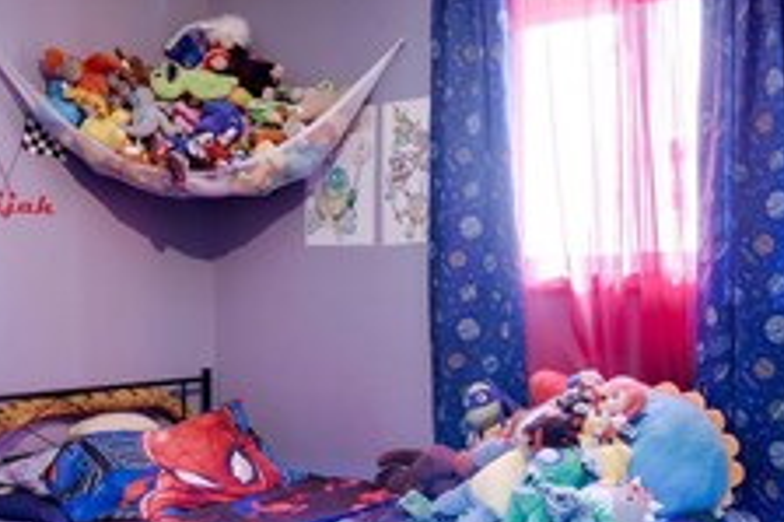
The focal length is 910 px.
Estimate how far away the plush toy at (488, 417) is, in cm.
301.1
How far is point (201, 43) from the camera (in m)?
3.560
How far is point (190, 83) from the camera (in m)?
3.408
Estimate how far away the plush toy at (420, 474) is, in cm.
304.5
